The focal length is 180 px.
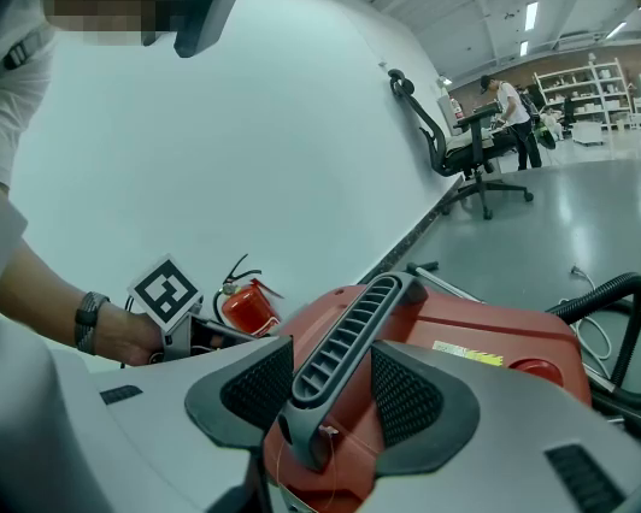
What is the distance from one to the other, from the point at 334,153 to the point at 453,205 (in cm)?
121.1

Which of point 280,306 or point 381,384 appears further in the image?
point 280,306

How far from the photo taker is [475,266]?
65.8cm

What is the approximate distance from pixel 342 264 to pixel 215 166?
0.632 meters

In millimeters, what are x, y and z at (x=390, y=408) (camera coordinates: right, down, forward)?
(37, 83, 78)

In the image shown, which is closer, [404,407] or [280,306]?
[404,407]

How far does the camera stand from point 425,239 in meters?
1.082

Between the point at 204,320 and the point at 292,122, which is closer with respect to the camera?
the point at 204,320

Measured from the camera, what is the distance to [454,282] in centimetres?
65.7

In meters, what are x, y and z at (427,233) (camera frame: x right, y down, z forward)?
(0.738, -0.160, 1.138)

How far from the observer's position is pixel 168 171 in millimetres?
449

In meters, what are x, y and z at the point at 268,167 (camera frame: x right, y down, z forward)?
(-0.196, -0.325, 0.619)

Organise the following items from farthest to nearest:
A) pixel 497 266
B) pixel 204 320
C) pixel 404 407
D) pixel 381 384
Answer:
pixel 497 266, pixel 204 320, pixel 381 384, pixel 404 407

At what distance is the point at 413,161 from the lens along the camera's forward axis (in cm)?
111.5

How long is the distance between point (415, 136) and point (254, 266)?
1.440 m

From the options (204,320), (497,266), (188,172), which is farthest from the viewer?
(497,266)

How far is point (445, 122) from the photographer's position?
5.031 feet

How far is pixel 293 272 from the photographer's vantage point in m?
0.691

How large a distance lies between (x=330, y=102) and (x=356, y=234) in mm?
682

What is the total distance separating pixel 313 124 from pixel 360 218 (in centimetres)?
49.1

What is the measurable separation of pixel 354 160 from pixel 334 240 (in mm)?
424

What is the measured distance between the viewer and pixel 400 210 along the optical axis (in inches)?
40.35

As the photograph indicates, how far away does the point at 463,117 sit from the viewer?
3.218 feet
